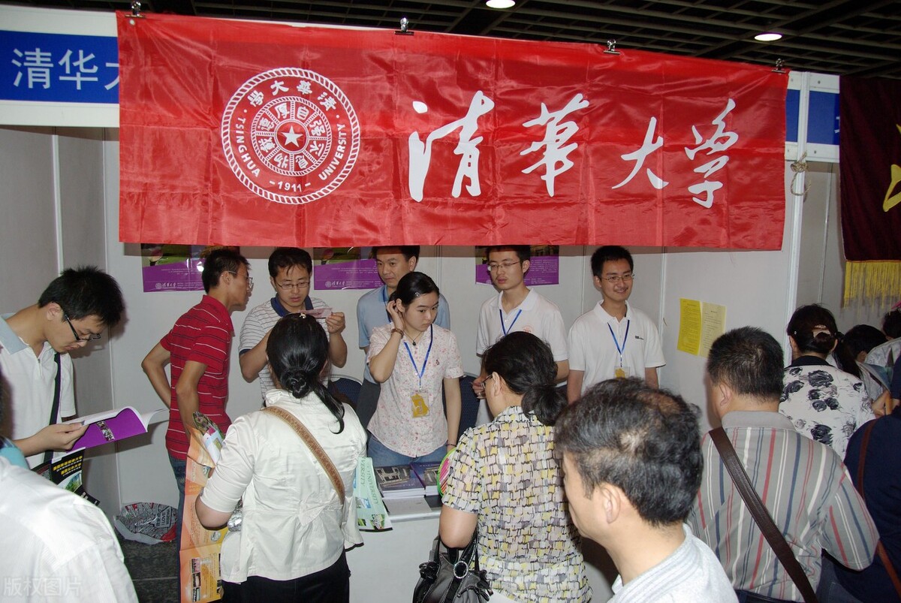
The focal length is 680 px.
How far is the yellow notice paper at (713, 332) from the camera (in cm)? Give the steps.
Opposite edges: (707, 302), (705, 357)
Actual size ≈ 26.4 cm
Size in the image = √((707 − 705)² + (357 − 302)²) = 55 px
Depth = focal length × actual size ÷ size in the image = 680 × 26.4 ÷ 55 = 326.4 cm
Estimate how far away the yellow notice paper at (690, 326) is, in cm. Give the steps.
Opposite edges: (691, 299), (688, 353)
Actual size ≈ 27.5 cm
Size in the image = √((691 − 688)² + (353 − 299)²) = 54 px
Depth = focal length × actual size ÷ size in the image = 680 × 27.5 ÷ 54 = 346.3 cm
